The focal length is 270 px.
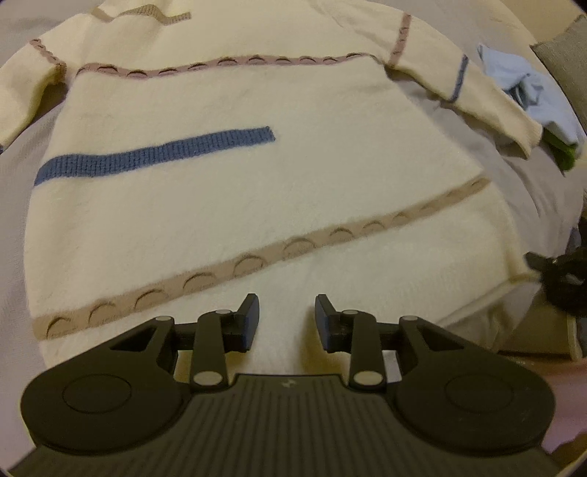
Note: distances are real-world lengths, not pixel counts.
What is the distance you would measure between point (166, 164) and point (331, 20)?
39.3 centimetres

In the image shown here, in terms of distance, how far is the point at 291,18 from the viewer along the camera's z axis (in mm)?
334

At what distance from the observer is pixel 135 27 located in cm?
24.4

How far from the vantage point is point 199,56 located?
10.13 inches

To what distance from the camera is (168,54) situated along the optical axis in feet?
0.81

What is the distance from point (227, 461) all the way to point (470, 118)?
60.6cm

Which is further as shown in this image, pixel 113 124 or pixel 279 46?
pixel 279 46

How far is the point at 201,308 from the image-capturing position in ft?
0.57

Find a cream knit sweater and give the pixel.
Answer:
[257, 191]

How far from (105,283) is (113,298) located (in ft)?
0.04

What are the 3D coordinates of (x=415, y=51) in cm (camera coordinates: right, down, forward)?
(23.0, -33.8, 38.1)

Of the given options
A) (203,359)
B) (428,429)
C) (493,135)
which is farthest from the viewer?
(493,135)

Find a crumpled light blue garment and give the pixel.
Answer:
[525,84]

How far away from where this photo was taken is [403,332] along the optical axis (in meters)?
0.09

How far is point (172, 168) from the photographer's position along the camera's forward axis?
20.7 centimetres

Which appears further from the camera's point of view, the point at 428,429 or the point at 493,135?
the point at 493,135

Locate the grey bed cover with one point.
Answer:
(532, 191)

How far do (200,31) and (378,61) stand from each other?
281 mm

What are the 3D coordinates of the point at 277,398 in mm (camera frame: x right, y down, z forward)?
(-3, 39, 56)

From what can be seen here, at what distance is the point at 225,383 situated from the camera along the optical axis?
6.0 cm

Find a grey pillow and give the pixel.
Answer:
(565,62)
